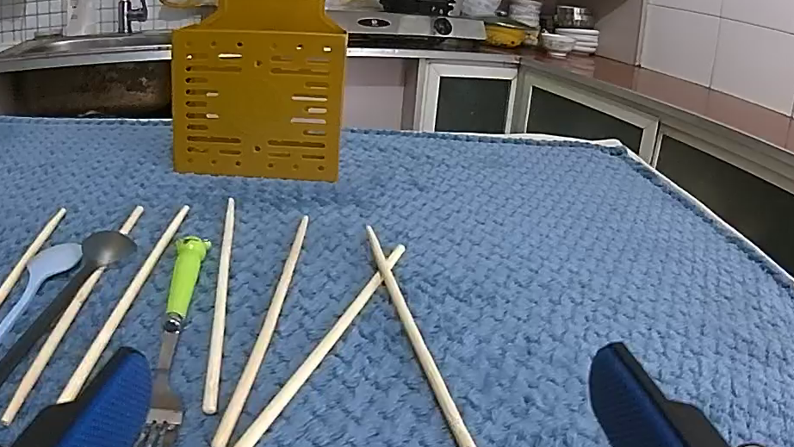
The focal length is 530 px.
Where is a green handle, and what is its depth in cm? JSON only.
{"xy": [182, 307], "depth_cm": 27.0}
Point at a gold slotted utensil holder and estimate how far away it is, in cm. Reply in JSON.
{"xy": [259, 96], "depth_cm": 44.1}
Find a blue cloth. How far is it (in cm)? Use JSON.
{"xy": [539, 230], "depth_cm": 41.0}
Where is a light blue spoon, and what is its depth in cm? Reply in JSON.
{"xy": [53, 261], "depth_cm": 29.1}
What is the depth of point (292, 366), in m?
0.247
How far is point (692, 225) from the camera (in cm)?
43.6
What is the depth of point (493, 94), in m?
1.503
